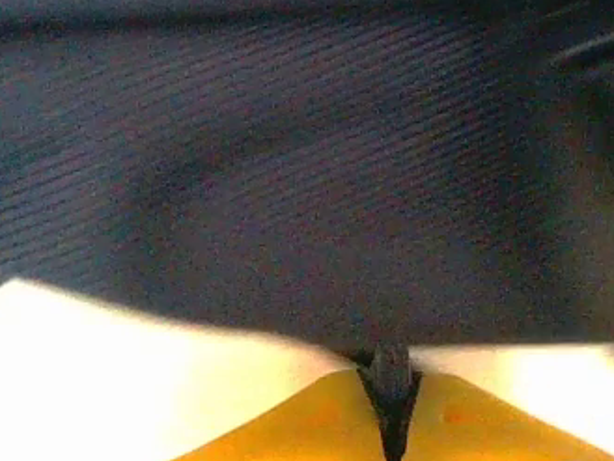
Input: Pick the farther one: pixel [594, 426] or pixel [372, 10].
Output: Pixel [594, 426].
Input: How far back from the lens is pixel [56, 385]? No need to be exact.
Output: 10cm.
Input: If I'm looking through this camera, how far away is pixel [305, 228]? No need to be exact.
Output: 7cm.
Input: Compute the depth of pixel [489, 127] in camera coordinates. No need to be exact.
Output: 6cm.
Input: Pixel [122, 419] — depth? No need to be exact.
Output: 10cm.
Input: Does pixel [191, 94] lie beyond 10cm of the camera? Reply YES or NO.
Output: NO.
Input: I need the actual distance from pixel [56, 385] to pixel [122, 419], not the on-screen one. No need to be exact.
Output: 1cm.
